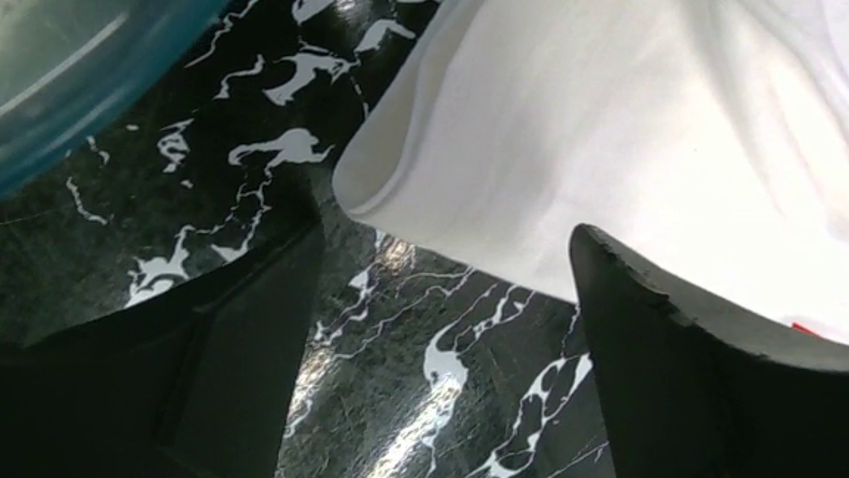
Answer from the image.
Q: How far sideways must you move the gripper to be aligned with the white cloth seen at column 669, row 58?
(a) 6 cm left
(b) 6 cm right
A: (b)
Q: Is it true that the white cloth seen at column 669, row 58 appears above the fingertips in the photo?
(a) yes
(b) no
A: (a)
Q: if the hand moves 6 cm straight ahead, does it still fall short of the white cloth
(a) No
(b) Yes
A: (a)
